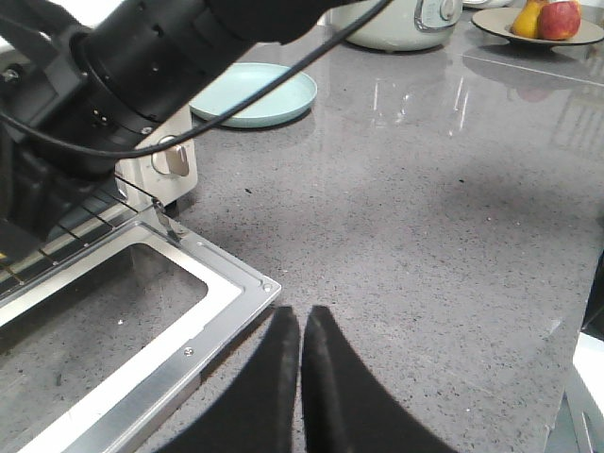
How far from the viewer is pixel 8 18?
0.662ft

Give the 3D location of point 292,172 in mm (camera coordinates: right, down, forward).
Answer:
(-12, -42, 548)

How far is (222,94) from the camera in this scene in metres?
0.703

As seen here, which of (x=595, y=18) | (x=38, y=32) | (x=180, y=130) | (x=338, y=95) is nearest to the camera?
(x=38, y=32)

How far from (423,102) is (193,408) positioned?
55.1 centimetres

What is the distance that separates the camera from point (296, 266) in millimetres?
422

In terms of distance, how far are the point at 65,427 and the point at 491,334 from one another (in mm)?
300

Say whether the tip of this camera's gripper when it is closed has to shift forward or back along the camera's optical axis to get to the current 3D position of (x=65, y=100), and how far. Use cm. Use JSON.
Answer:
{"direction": "forward", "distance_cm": 10.3}

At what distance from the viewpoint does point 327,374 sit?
0.266 ft

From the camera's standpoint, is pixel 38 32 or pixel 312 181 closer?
pixel 38 32

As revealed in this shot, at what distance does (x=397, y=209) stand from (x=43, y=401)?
351mm

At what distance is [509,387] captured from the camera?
33.0cm

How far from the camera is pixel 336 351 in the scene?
0.089m

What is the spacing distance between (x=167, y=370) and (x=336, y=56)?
69.2 centimetres

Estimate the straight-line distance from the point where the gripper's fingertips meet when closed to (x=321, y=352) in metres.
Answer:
0.029

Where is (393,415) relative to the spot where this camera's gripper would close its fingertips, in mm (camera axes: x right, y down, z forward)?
(14, -2, -47)

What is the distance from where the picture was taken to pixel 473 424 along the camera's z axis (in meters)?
0.308

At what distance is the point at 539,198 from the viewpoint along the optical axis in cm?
51.2

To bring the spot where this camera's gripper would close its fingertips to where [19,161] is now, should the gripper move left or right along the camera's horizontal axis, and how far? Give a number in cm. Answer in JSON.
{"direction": "left", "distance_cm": 13.7}

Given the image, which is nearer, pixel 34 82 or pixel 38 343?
pixel 34 82

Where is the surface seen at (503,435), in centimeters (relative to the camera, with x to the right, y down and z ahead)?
(12.9, 14.6, 30.2)

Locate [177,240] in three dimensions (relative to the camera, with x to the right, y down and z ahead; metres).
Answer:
(-0.104, 0.027, 0.390)

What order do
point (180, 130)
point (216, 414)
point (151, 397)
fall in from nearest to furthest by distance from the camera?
point (216, 414) → point (151, 397) → point (180, 130)

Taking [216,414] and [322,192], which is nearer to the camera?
[216,414]

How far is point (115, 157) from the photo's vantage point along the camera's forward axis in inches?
9.22

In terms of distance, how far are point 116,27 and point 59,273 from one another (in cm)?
22.2

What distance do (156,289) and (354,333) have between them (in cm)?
17.0
